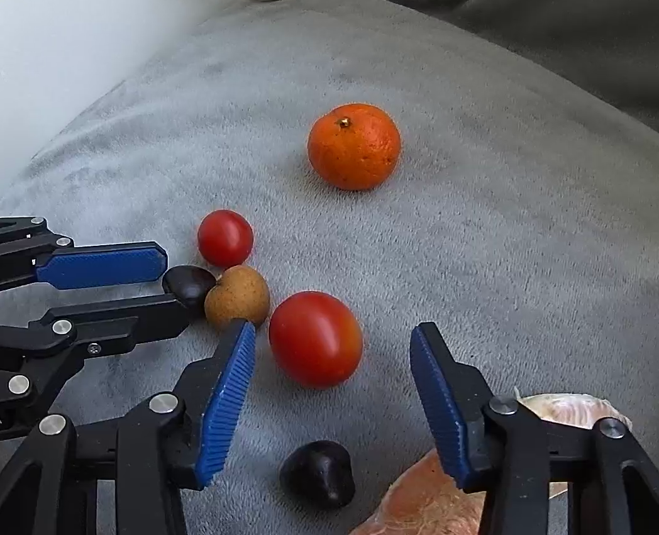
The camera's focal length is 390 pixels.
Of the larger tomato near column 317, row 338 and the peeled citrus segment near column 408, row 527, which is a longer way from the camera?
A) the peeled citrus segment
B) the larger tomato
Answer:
B) the larger tomato
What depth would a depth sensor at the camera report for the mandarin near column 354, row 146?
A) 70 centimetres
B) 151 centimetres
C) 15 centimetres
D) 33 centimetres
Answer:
C) 15 centimetres
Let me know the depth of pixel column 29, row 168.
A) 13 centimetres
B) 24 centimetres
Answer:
B) 24 centimetres
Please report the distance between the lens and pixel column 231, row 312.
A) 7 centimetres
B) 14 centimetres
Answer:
B) 14 centimetres
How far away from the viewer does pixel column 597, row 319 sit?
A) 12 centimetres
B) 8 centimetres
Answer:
A) 12 centimetres
